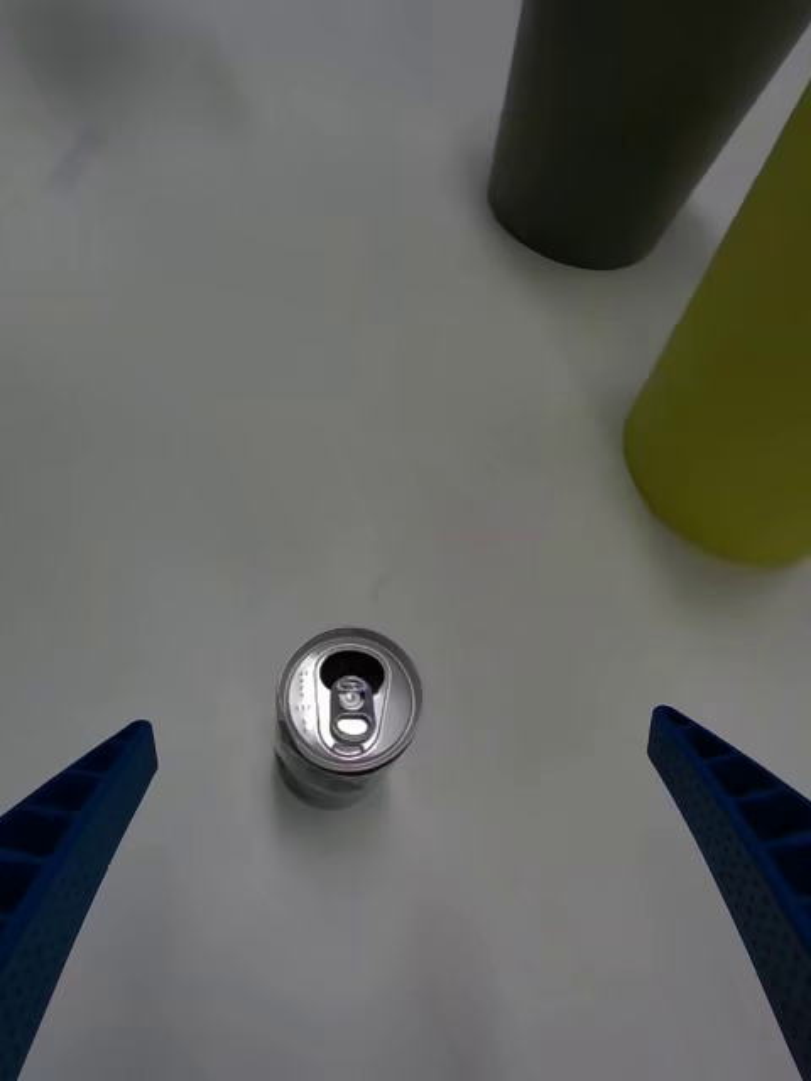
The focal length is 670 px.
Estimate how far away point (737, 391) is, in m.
0.34
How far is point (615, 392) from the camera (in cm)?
47.5
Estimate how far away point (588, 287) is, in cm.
52.7
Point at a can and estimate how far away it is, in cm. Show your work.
Pixel: (345, 711)
Edge pixels: (278, 715), (417, 719)
Span in the image = √((417 - 278)² + (719 - 715)²) = 139 px
Actual span ≈ 4.8 cm
Depth = focal length × actual span / span in the image = 670 × 4.8 / 139 = 23.1 cm
